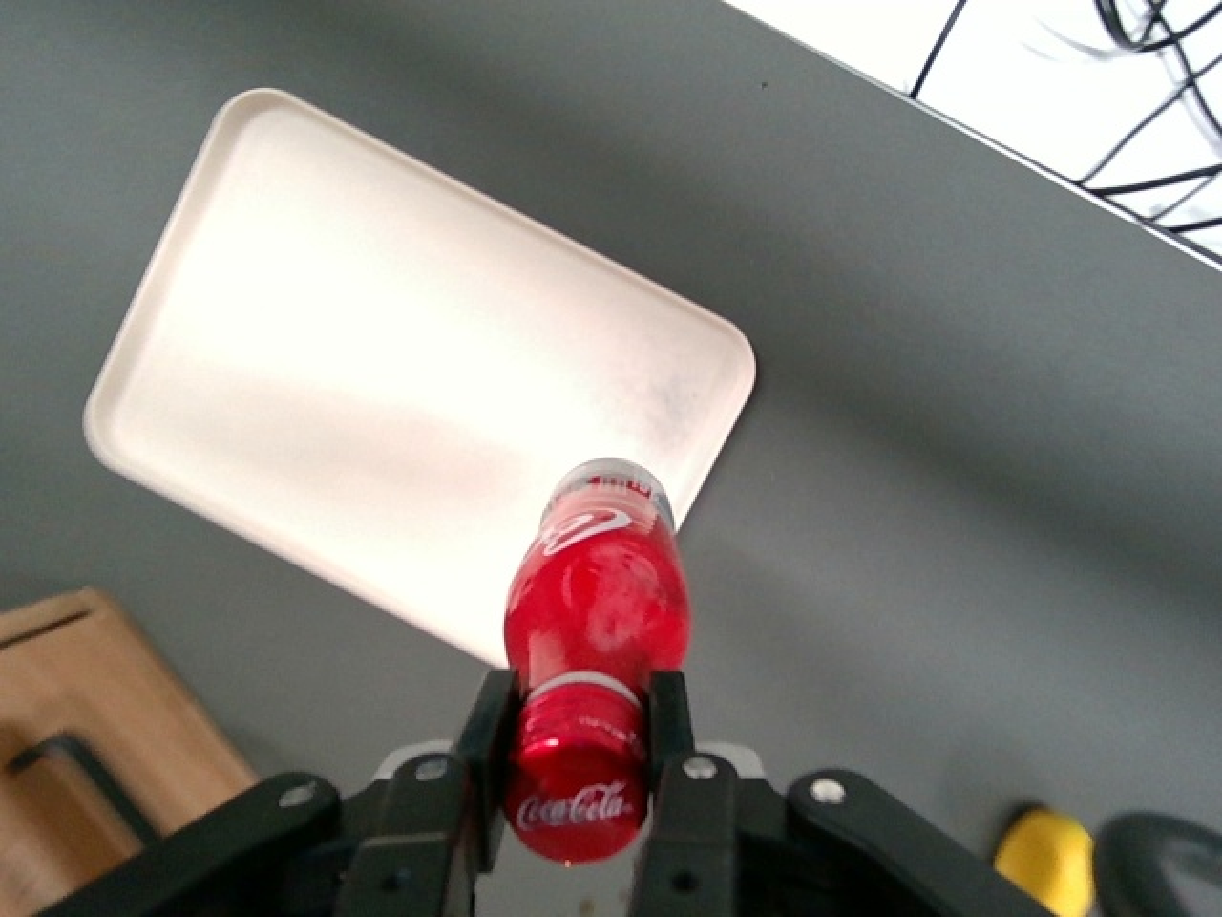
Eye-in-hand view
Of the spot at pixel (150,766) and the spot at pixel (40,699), the spot at pixel (40,699) is higher.
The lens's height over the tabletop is 48.5 cm.
